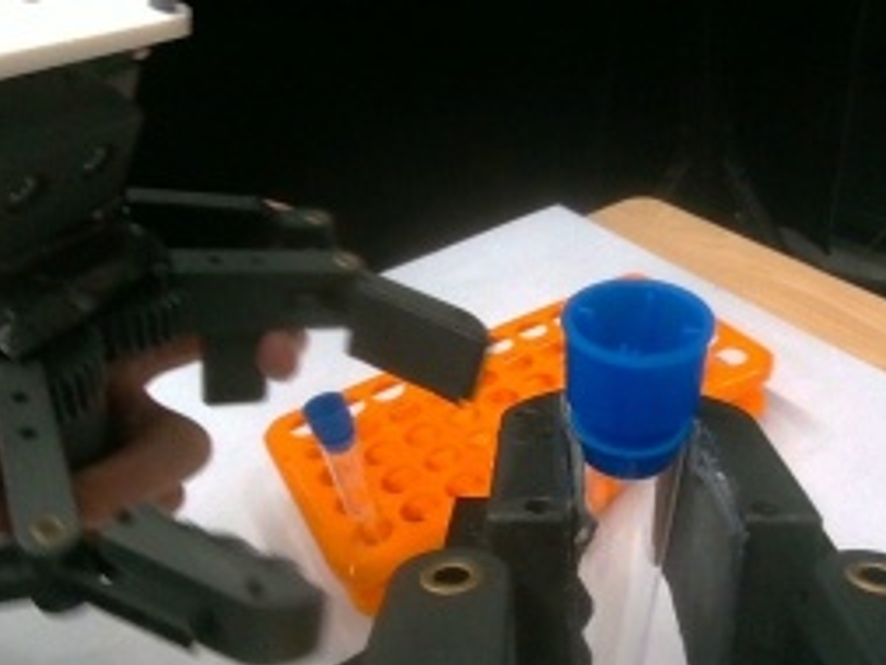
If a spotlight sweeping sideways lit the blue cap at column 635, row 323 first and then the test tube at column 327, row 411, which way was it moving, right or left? Left.
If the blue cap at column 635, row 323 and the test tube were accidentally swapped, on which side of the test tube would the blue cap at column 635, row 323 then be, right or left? Left.
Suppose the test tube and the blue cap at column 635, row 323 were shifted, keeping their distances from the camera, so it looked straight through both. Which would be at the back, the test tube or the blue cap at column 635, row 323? The test tube.
